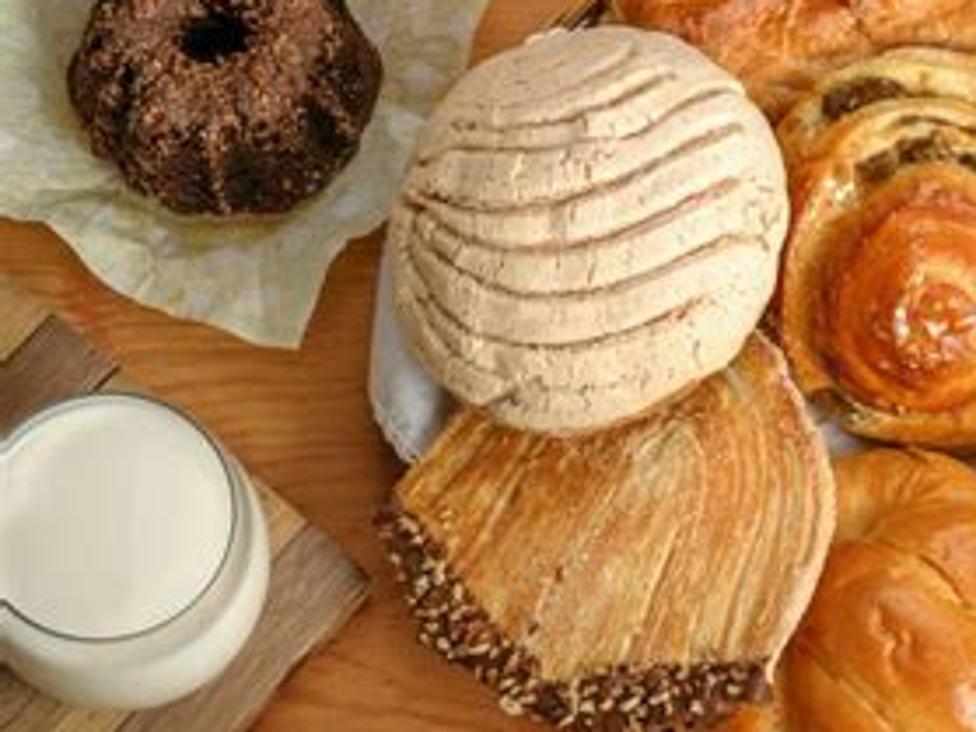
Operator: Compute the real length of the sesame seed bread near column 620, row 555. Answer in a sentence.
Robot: The real-world length of the sesame seed bread near column 620, row 555 comes to approximately 114 mm.
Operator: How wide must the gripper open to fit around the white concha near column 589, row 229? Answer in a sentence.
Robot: The estimated width of the white concha near column 589, row 229 is 108 mm.
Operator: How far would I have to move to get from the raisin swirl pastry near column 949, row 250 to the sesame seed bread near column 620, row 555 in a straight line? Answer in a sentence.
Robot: A straight line from the raisin swirl pastry near column 949, row 250 to the sesame seed bread near column 620, row 555 would be 117 mm long.
